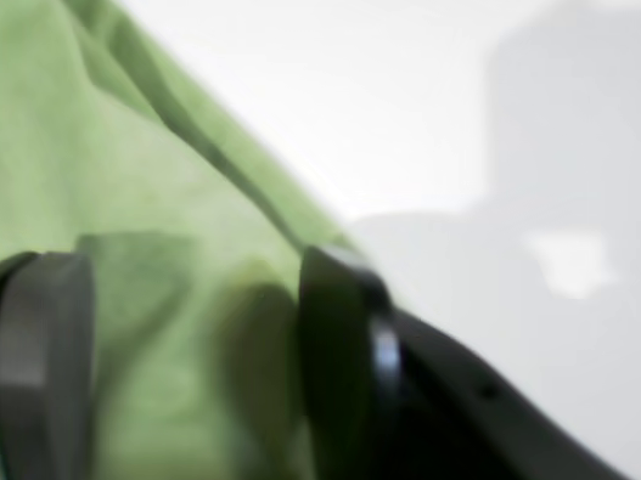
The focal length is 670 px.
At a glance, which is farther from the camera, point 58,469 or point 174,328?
point 174,328

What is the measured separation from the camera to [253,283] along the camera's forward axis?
12.4 centimetres

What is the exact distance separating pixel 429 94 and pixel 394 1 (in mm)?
20

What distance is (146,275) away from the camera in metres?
0.12

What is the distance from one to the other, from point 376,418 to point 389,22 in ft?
0.27

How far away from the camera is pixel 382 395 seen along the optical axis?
0.08 metres

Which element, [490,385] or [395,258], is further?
[395,258]

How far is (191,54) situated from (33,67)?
36 mm

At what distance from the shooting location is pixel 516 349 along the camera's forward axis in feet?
0.39

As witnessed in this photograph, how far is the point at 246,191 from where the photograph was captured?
0.433 ft

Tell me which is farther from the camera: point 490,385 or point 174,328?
point 174,328

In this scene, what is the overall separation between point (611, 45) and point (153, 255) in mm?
86

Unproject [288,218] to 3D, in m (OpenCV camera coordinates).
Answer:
(-0.007, -0.004, 0.132)

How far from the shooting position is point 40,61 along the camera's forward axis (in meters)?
0.14

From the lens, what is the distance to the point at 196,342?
0.390 feet

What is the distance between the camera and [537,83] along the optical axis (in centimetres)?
12.7

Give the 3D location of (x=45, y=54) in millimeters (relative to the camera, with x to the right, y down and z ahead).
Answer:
(-61, -42, 144)

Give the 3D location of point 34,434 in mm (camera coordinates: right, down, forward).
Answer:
(-36, 25, 78)

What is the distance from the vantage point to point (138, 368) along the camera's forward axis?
0.386ft

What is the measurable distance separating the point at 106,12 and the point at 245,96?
0.128 feet

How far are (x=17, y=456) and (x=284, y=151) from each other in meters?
0.08
